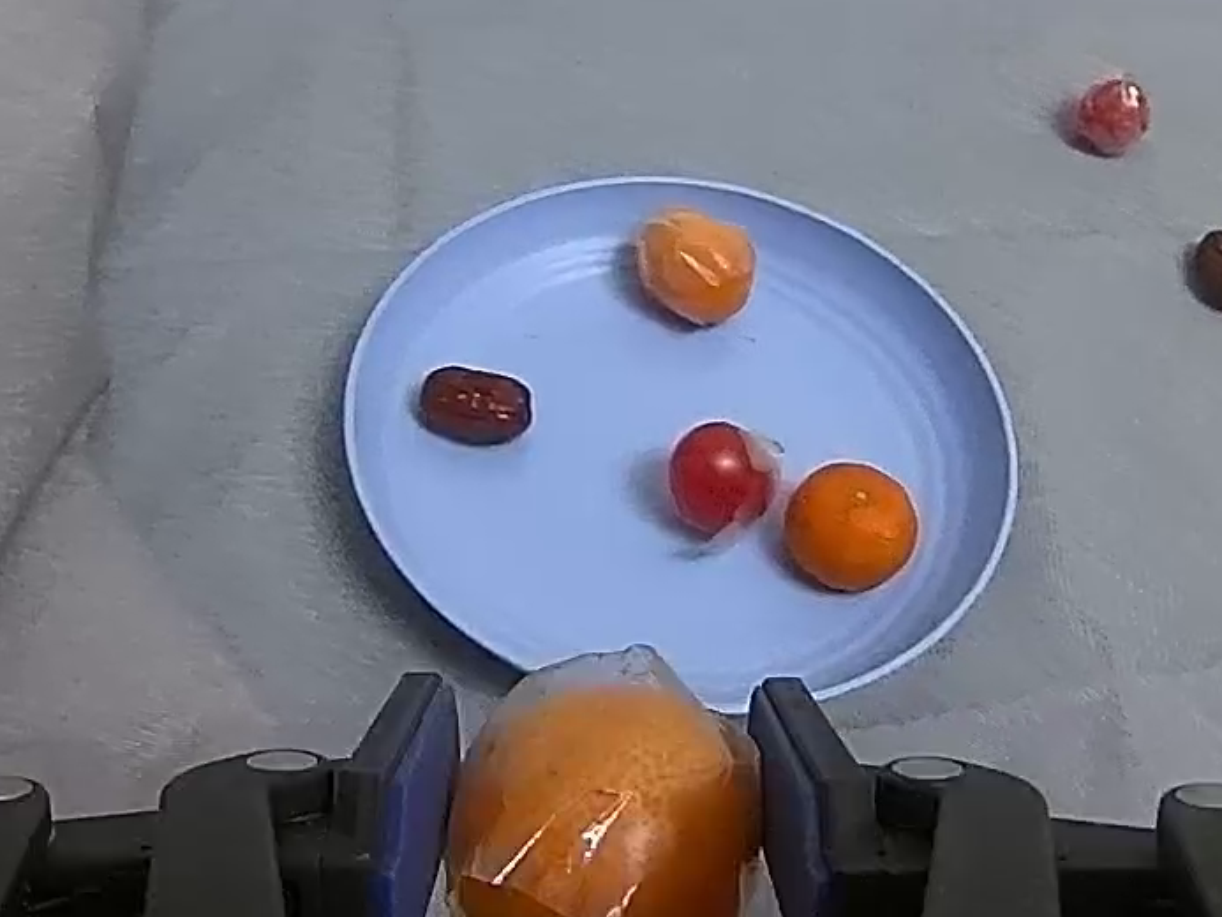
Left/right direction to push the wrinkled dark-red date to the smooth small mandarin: right.
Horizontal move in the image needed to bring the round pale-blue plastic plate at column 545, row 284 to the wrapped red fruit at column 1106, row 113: right.
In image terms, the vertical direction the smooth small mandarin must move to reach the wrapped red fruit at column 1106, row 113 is up.
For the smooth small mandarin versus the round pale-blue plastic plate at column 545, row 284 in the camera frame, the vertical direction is down.
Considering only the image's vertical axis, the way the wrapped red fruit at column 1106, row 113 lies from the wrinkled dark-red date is up.
